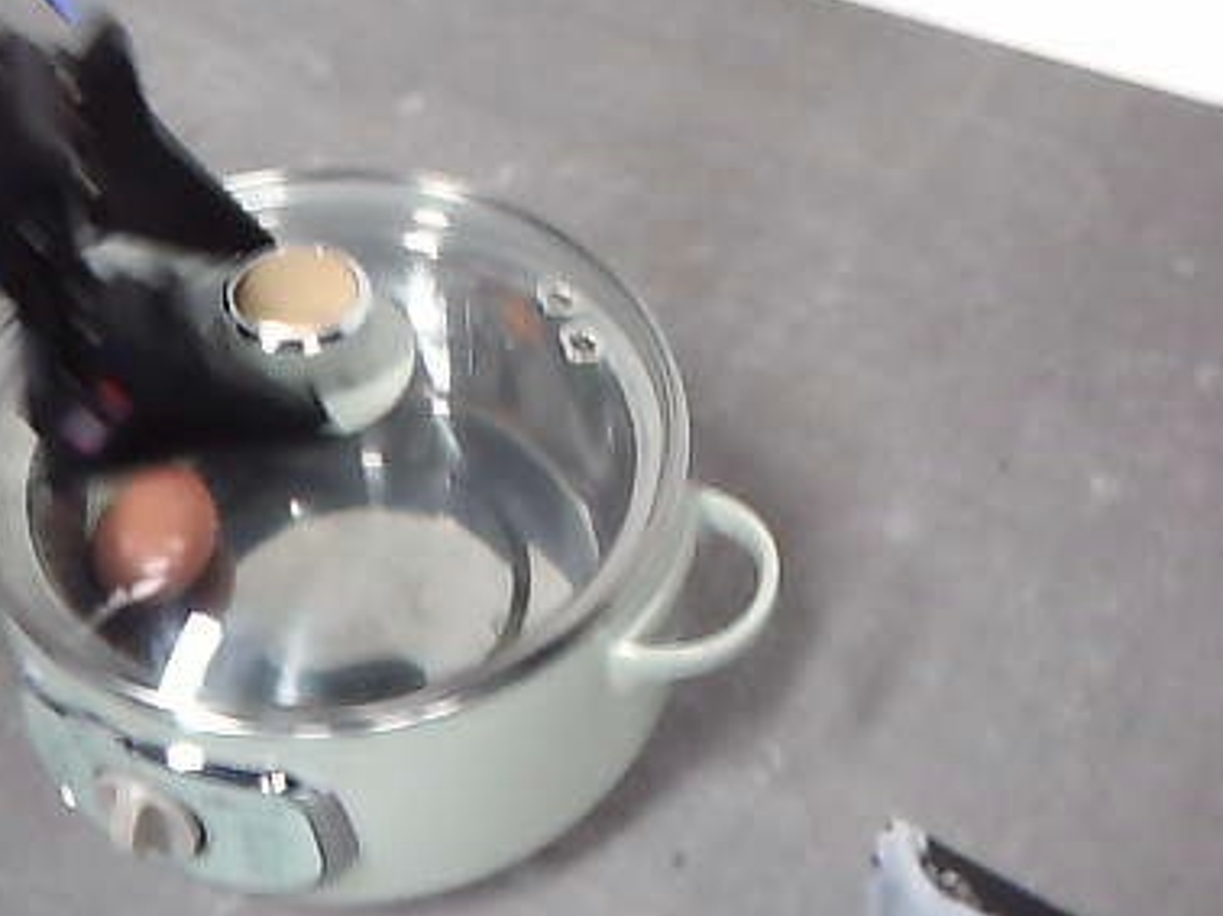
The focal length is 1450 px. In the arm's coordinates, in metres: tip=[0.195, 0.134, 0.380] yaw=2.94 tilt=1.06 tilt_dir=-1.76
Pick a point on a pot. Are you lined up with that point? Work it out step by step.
Pot: at (428, 746)
Where the gripper would land, going straight down: below the image
Error right in the image: about 0.000 m
Error up in the image: about 0.167 m
Image right, in the arm's axes = (cos(yaw), sin(yaw)) = (cos(2.94), sin(2.94)) = (-0.980, 0.200)
Image up, in the arm's axes = (-sin(yaw), cos(yaw)) = (-0.200, -0.980)
Move = error right * image right + error up * image up = 0.000 * (-0.980, 0.200) + 0.167 * (-0.200, -0.980) = (-0.033, -0.164) m
New position = tip + move = (0.195, 0.134) + (-0.033, -0.164) = (0.162, -0.030) m
Distance to move = sqrt((-0.033)^2 + (-0.164)^2) = 0.167 m
Lined up (within 0.02 m)? 0.167 >= 0.02, so no
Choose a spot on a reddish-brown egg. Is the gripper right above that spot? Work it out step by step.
Reddish-brown egg: at (160, 529)
Where the gripper would land, going straight down: below the image
Error right in the image: about -0.098 m
Error up in the image: about 0.290 m
Image right, in the arm's axes = (cos(yaw), sin(yaw)) = (cos(2.94), sin(2.94)) = (-0.980, 0.200)
Image up, in the arm's axes = (-sin(yaw), cos(yaw)) = (-0.200, -0.980)
Move = error right * image right + error up * image up = -0.098 * (-0.980, 0.200) + 0.290 * (-0.200, -0.980) = (0.038, -0.304) m
New position = tip + move = (0.195, 0.134) + (0.038, -0.304) = (0.233, -0.170) m
Distance to move = sqrt(0.038^2 + (-0.304)^2) = 0.306 m
Lined up (within 0.02 m)? 0.306 >= 0.02, so no
